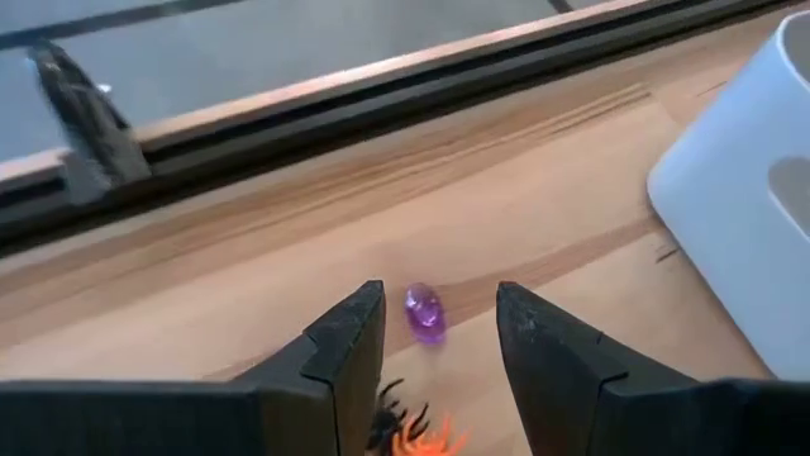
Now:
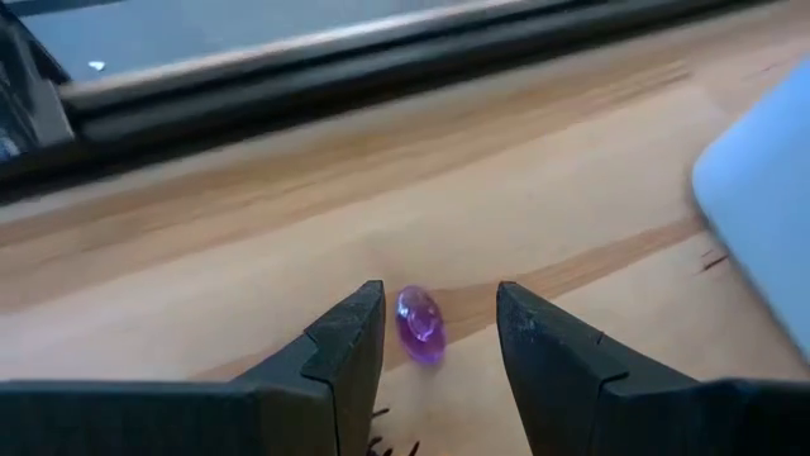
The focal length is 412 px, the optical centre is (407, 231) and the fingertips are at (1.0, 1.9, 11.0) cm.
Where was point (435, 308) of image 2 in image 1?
[437, 299]
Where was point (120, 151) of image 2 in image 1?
[180, 182]
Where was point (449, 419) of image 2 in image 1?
[453, 388]
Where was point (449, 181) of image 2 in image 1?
[445, 195]
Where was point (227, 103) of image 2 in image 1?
[260, 140]
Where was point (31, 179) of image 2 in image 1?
[109, 209]
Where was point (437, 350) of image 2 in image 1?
[439, 333]
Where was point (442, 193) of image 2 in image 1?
[439, 205]
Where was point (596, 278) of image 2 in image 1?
[570, 270]
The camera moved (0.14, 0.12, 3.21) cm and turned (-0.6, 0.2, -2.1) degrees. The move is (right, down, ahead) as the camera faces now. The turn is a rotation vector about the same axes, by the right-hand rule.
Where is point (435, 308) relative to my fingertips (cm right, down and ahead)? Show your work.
Same point in image 1: (437, 299)
Lens distortion: small
Corrected for the turn = (437, 299) rotated by (0.6, -0.2, 2.1) degrees = (433, 296)
Shift in y = 296 − 308 = -12 px
Pixels from centre = 296 − 231 = 65 px
Depth = (focal length × move down − pixels from centre × move ahead) ÷ shift = (412 × 0.12 − 65 × 3.21) ÷ (-12) = (49.44 − 208.65) ÷ (-12) = -159.21 ÷ (-12) = 13.3 cm
Right of the camera = (x − centre x) × depth ÷ focal length = (435 − 407) × 13.3 ÷ 412 = 0.9 cm
Down from the camera = (y − centre y) × depth ÷ focal length = (308 − 231) × 13.3 ÷ 412 = 2.5 cm
Offset = (right, down, depth) − fingertips = (0.9, 2.5, 13.3) − (1.0, 1.9, 11.0) = (-0.1, 0.6, 2.3) cm
Would the fingertips close on that exact spot? no
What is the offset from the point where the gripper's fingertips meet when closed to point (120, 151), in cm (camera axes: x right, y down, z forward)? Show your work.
Same point in image 1: (180, 182)
Lens distortion: small
Corrected for the turn = (180, 182) rotated by (0.6, -0.2, 2.1) degrees = (180, 169)
Shift in x = 180 − 120 = 60 px
Pixels from centre = 180 − 407 = -227 px
Depth = (focal length × move right − pixels from centre × move ahead) ÷ shift = (412 × 0.14 − (-227) × 3.21) ÷ 60 = (57.68 − (-728.67)) ÷ 60 = 786.35 ÷ 60 = 13.1 cm
Right of the camera ≈ -9.3 cm
Down from the camera ≈ -2.6 cm
Offset = (right, down, depth) − fingertips = (-9.3, -2.6, 13.1) − (1.0, 1.9, 11.0) = (-10.3, -4.5, 2.1) cm
Would the fingertips close on that exact spot? no
